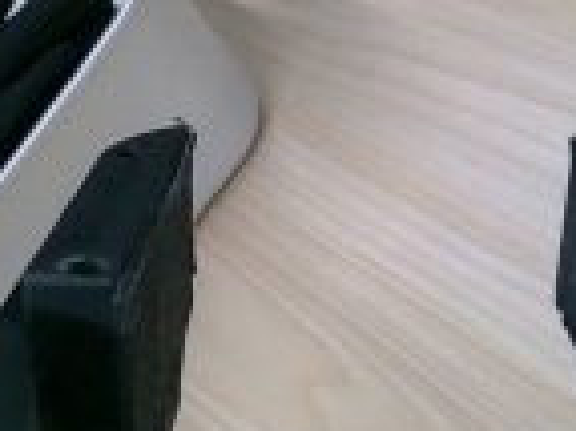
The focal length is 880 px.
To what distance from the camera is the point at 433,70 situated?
0.322 metres

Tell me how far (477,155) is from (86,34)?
148mm

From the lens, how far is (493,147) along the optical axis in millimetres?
296

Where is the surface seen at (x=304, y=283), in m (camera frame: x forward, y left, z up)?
(0.308, -0.006, -0.023)

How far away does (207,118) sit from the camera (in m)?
0.314

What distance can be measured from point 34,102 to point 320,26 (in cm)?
12.9

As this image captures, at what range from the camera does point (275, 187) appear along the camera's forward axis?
0.332 meters

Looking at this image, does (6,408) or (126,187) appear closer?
(6,408)

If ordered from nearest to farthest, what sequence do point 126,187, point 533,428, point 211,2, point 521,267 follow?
point 126,187 < point 533,428 < point 521,267 < point 211,2

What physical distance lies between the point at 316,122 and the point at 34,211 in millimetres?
117

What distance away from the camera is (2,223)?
26.2cm

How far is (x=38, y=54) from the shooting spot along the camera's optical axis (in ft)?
1.000

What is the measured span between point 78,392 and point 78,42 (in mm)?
263

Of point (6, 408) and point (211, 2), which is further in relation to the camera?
point (211, 2)

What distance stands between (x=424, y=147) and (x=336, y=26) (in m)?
0.076

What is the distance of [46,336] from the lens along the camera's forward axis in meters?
0.071

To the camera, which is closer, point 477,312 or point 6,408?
point 6,408

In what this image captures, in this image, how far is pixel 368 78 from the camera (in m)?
0.335

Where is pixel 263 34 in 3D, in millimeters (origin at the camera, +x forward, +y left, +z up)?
(374, 10, 79)

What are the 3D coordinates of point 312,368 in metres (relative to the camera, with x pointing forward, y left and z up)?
(0.292, -0.008, -0.049)

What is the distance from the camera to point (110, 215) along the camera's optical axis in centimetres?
8.2

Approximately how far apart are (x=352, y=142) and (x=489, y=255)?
0.072m

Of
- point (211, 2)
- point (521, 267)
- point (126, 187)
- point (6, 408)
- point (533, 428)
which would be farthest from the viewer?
point (211, 2)
